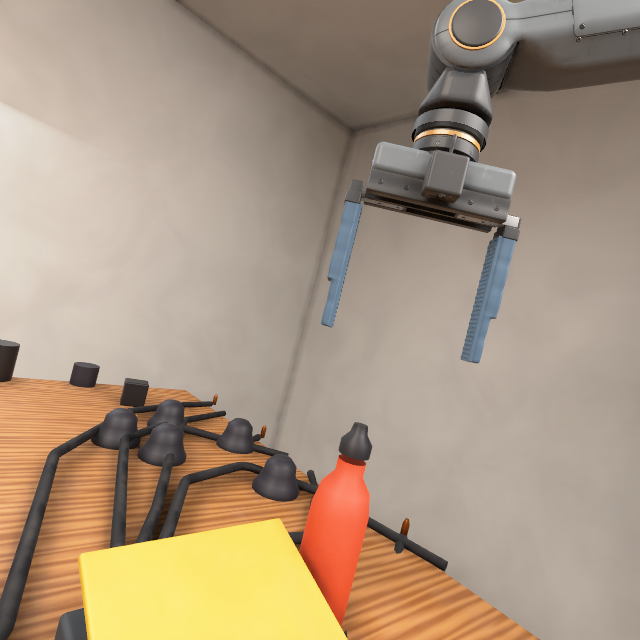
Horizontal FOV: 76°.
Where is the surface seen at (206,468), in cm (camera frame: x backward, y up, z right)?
(-75.2, -27.5, -21.0)

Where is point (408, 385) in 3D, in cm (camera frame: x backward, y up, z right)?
(-188.1, -30.4, 41.0)

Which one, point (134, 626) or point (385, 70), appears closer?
point (134, 626)

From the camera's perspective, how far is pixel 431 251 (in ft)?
6.32

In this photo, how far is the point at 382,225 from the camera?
2.19 metres

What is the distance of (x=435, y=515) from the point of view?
5.483 ft

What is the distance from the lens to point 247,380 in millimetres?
2298

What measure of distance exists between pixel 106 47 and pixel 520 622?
8.604 ft

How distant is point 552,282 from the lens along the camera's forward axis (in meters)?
1.51

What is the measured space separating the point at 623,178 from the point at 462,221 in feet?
4.65

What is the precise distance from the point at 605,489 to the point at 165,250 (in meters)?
1.93

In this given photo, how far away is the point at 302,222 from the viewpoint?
7.793 feet

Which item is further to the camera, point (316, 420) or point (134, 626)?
point (316, 420)

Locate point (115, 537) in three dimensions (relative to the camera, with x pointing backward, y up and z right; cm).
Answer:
(-46.3, -24.8, -23.3)

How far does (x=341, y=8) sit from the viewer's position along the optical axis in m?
1.56

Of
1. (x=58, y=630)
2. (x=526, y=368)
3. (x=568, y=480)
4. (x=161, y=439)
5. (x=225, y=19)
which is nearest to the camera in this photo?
(x=58, y=630)

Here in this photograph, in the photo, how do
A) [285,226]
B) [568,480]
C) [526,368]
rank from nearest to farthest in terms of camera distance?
[568,480], [526,368], [285,226]

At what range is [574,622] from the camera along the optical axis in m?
1.28

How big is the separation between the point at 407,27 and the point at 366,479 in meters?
1.94

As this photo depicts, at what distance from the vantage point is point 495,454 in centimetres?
154.5

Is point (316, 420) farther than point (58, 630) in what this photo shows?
Yes

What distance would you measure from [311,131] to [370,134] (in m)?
0.35

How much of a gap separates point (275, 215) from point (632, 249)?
5.269 ft
